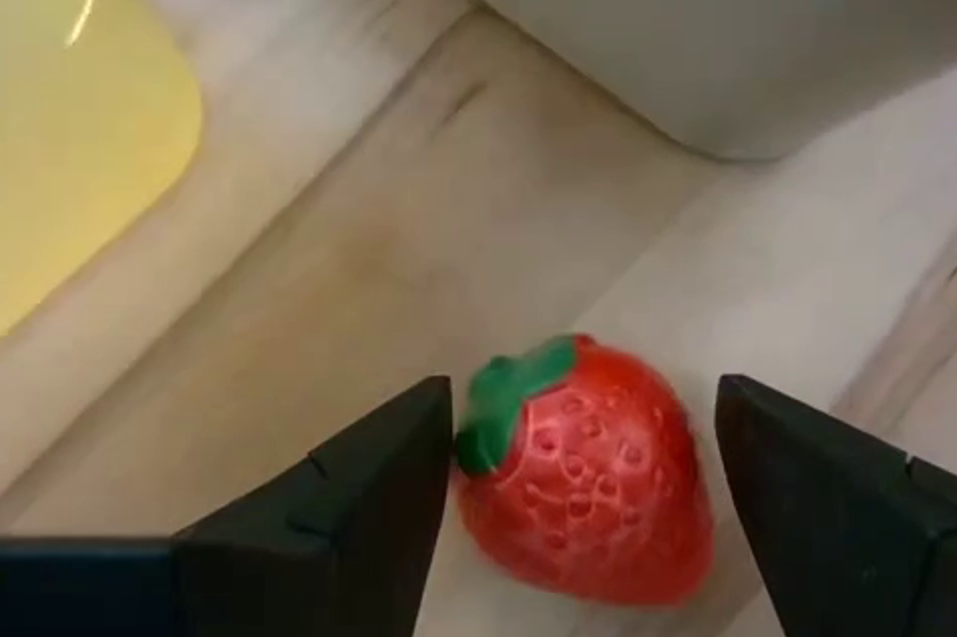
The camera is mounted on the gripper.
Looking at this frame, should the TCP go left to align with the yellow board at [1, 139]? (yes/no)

Yes

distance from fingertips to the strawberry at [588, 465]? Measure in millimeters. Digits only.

19

